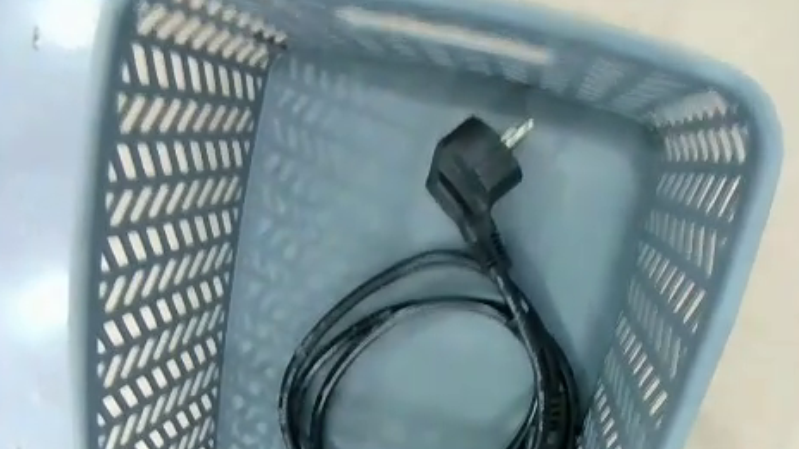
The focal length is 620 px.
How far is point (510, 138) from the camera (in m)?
0.29
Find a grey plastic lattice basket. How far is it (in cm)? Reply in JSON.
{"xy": [276, 100], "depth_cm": 29.9}
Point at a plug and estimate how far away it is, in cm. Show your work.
Location: (476, 169)
Edge pixels: (429, 175), (508, 191)
Apparent size = sqrt((508 - 429)**2 + (191 - 175)**2) = 81 px
Actual size ~ 3.5 cm
Distance from the camera = focal length * actual size / apparent size = 620 * 3.5 / 81 = 26.8 cm
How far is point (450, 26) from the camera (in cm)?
18.6
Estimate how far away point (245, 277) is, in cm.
32.6
